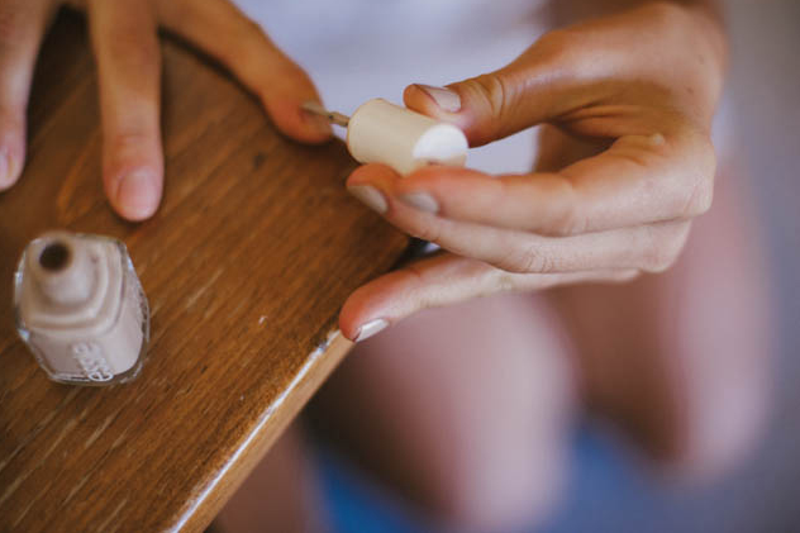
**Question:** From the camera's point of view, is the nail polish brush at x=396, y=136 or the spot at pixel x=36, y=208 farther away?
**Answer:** spot at pixel x=36, y=208

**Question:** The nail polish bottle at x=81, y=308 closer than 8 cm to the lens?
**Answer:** No

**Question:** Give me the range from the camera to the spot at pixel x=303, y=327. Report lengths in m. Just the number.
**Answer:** 0.248

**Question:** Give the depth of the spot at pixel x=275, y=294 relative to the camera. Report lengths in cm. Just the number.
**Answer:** 25.3

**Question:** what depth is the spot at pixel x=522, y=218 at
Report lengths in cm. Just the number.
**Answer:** 21.6

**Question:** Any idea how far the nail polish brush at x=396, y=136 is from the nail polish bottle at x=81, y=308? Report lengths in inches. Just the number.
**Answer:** 3.7

